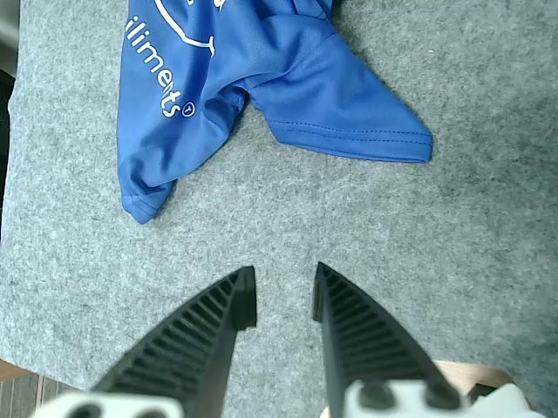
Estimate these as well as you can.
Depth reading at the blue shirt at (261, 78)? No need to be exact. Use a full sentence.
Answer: The blue shirt at (261, 78) is at a depth of 255 millimeters.
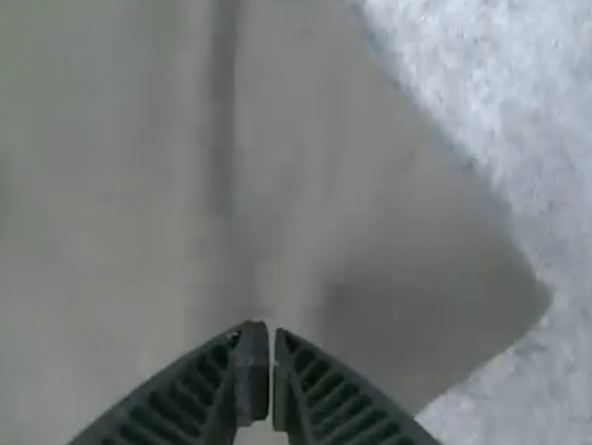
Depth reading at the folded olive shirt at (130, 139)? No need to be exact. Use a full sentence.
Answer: The folded olive shirt at (130, 139) is at a depth of 169 millimeters.
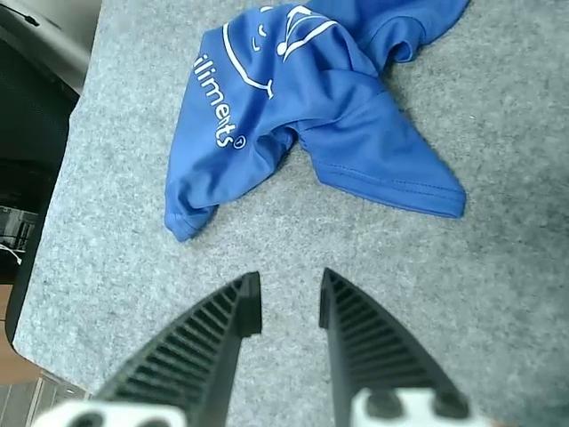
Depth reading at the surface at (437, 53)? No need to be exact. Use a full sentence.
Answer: The surface at (437, 53) is at a depth of 300 millimeters.
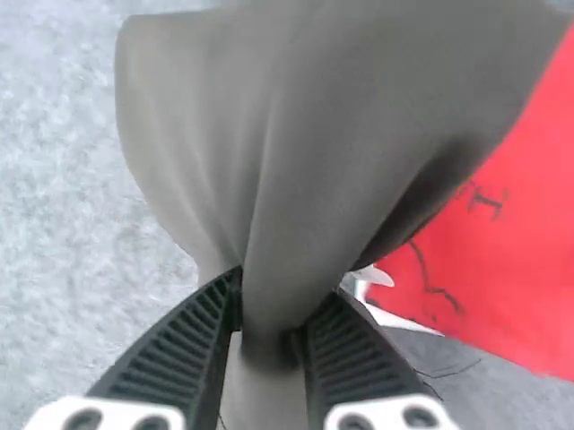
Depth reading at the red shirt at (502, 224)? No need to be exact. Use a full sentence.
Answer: The red shirt at (502, 224) is at a depth of 227 millimeters.
